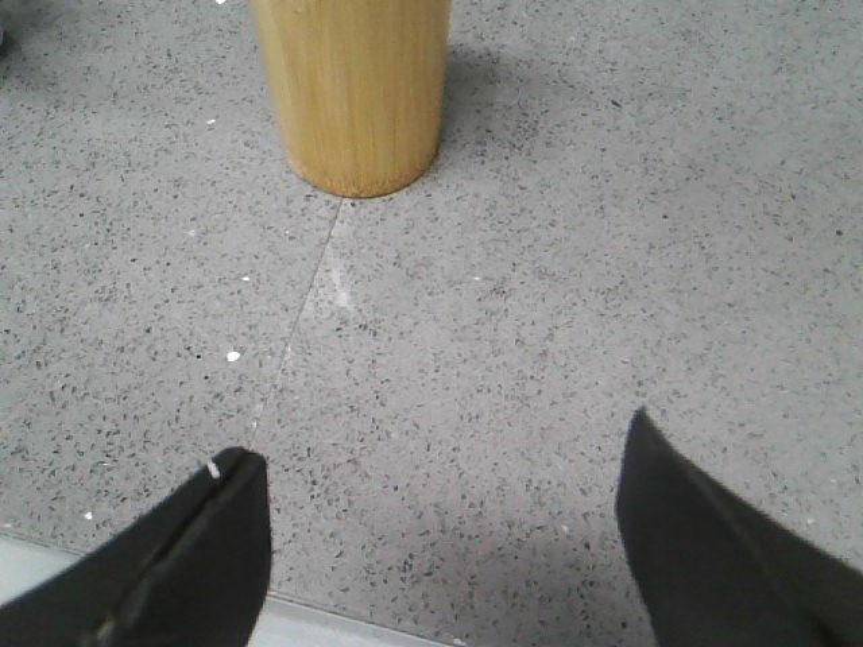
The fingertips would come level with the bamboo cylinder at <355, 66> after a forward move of 0.17 m.
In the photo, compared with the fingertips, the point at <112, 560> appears lower.
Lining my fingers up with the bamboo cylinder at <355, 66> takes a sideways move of 0.03 m left.
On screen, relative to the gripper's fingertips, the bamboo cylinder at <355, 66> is higher.
